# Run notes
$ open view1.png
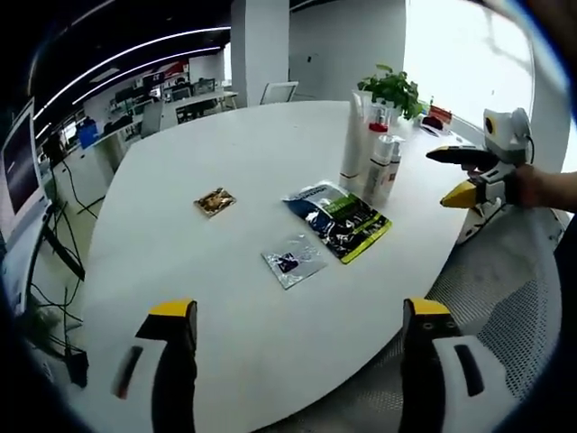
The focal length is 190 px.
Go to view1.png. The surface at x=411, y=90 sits seventy-three centimetres from the camera.
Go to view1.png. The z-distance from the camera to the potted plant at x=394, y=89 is seventy-three centimetres.
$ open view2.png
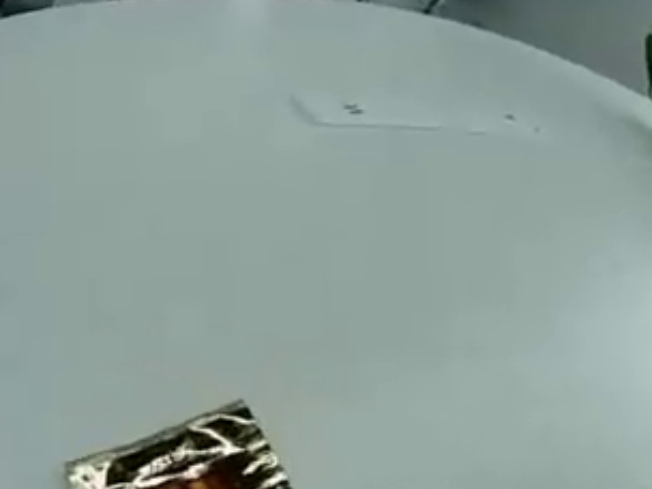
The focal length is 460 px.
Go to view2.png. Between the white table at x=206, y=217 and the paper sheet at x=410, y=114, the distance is twenty-three centimetres.
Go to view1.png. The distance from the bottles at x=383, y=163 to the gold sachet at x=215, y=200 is thirty centimetres.
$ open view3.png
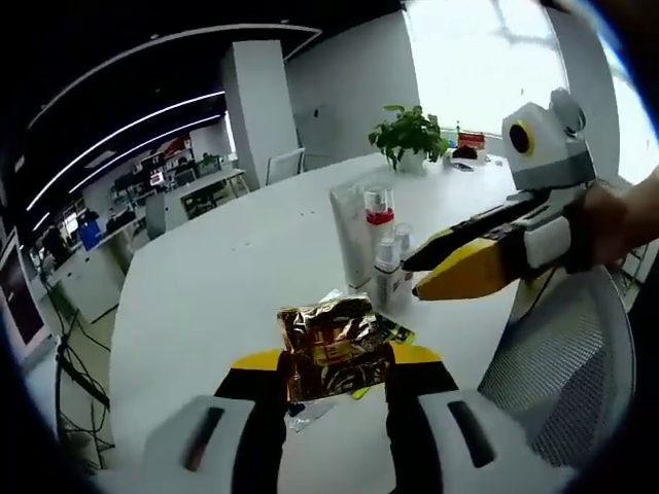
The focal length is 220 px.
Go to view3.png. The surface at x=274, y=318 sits thirty-four centimetres from the camera.
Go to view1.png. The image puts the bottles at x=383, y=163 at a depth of twenty-seven centimetres.
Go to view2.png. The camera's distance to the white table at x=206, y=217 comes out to twenty-two centimetres.
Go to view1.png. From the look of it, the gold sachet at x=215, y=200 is thirty-three centimetres from the camera.
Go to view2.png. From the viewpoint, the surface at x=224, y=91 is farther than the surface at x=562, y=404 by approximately seventeen centimetres.
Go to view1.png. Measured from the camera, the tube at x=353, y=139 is twenty-eight centimetres away.
